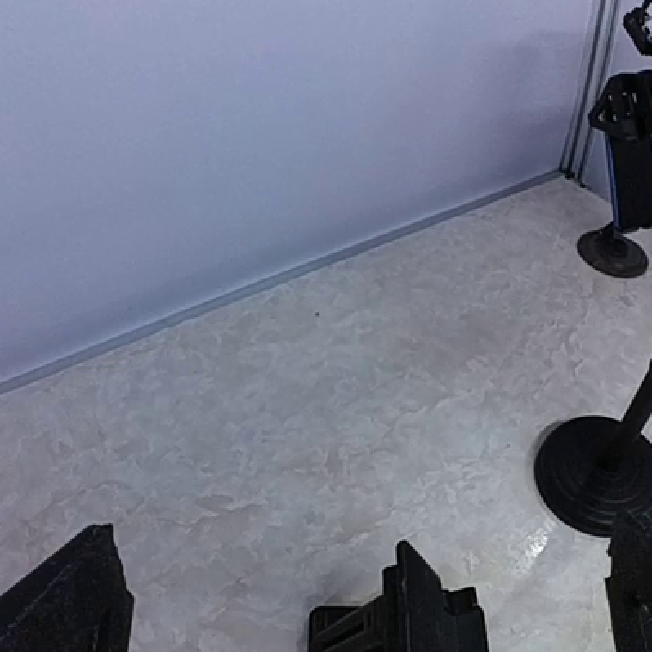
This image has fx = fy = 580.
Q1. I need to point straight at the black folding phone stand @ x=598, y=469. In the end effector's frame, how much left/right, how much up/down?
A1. right 18.8 cm, down 23.3 cm

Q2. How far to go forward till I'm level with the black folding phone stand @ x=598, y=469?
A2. 23.8 cm

